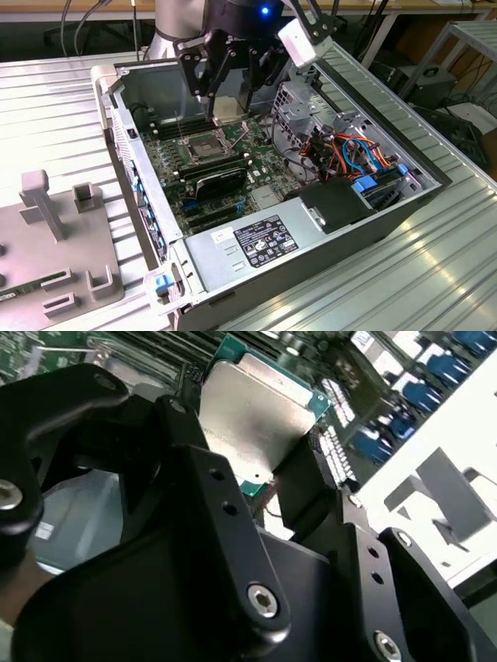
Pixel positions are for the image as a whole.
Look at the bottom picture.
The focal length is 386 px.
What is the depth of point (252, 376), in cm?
13.6
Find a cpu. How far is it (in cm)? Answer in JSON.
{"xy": [257, 416], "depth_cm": 14.5}
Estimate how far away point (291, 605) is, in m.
0.08
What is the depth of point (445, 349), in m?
0.21
